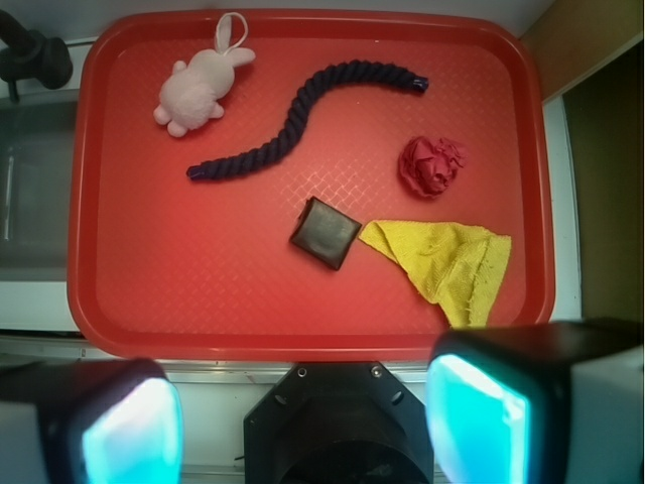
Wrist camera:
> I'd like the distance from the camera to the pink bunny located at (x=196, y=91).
25.8 centimetres
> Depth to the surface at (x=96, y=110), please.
26.8 centimetres
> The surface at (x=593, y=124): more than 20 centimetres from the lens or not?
Yes
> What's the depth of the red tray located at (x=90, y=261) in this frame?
25.9 centimetres
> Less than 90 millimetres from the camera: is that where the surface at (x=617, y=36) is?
No
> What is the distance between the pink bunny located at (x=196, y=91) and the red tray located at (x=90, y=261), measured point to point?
16.0 centimetres
